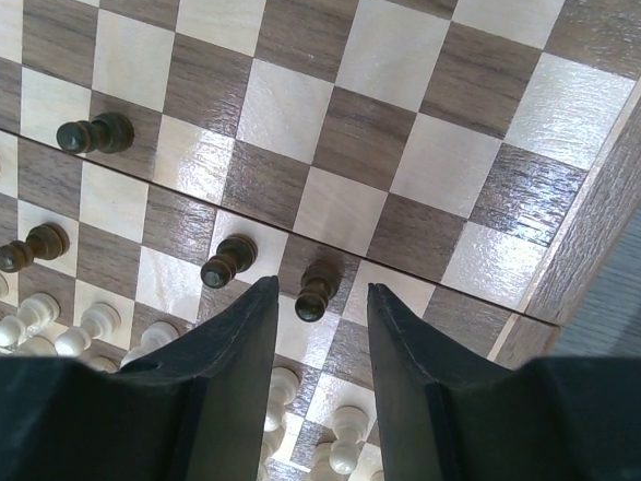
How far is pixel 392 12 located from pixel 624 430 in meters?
0.139

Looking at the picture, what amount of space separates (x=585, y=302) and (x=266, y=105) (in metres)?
0.157

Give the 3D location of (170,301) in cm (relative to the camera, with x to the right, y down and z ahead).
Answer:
(-6.7, 2.7, 19.4)

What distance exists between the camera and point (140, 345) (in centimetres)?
19.9

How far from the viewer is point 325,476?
0.187 m

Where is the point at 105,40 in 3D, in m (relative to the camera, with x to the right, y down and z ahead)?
(-0.080, -0.075, 0.159)

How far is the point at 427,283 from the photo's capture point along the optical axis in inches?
6.53

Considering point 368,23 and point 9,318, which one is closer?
point 368,23

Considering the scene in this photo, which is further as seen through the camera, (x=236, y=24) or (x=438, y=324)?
(x=438, y=324)

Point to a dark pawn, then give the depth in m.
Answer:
(317,288), 0.158 m

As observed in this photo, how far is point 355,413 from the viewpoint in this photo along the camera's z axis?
0.192m

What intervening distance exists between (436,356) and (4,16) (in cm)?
19.7

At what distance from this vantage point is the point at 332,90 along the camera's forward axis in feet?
0.490

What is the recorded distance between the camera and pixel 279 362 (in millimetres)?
193

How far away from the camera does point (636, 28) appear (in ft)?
0.412

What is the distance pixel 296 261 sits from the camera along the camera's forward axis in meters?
0.174

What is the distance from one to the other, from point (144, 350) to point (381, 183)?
12.9cm

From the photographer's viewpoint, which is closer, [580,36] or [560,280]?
[580,36]
